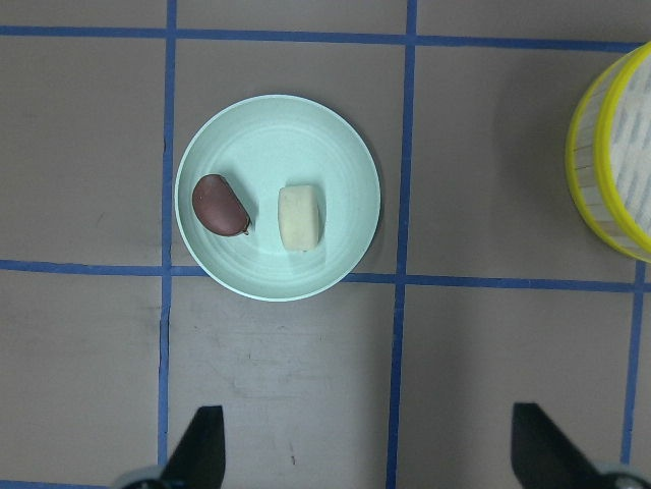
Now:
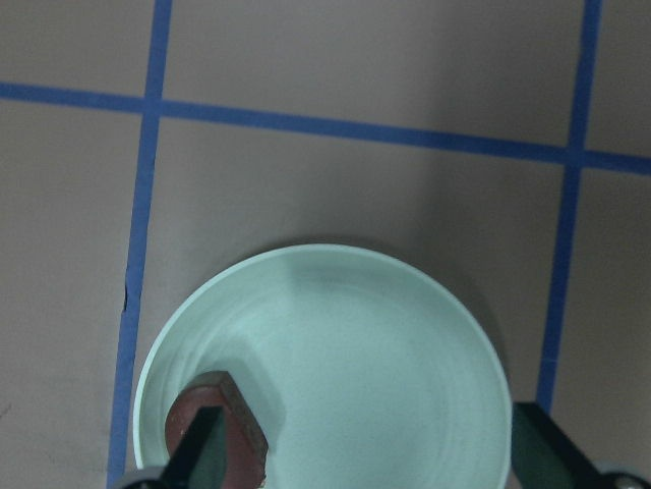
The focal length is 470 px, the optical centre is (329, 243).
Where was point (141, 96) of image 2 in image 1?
[164, 27]
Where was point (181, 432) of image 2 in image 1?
[200, 197]
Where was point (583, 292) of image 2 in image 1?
[423, 117]
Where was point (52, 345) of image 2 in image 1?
[125, 175]
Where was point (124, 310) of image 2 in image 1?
[164, 151]
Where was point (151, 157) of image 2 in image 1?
[171, 62]
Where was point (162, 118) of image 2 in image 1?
[177, 39]
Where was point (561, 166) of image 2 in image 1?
[403, 46]
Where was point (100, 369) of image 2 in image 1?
[153, 186]
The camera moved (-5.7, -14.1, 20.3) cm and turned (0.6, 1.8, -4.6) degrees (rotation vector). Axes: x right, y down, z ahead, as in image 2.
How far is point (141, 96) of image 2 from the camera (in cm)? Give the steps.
Same point in image 1: (164, 27)
Lens distortion: small
Corrected for the turn = (164, 27) rotated by (-0.6, -1.8, 4.6) degrees = (166, 17)
Disparity in y = 17 − 96 = -79 px
Pixels from centre = 17 − 243 = -226 px
Depth = (focal length × move down − pixels from centre × move ahead) / disparity = (470 × (-14.1) − (-226) × 20.3) / (-79) = (-6627 − (-4587.8)) / (-79) = -2039.2 / (-79) = 25.8 cm
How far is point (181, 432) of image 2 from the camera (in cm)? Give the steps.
Same point in image 1: (200, 197)
Lens distortion: small
Corrected for the turn = (200, 197) rotated by (-0.6, -1.8, 4.6) degrees = (188, 191)
Disparity in y = 191 − 432 = -241 px
Pixels from centre = 191 − 243 = -52 px
Depth = (focal length × move down − pixels from centre × move ahead) / disparity = (470 × (-14.1) − (-52) × 20.3) / (-241) = (-6627 − (-1055.6)) / (-241) = -5571.4 / (-241) = 23.1 cm
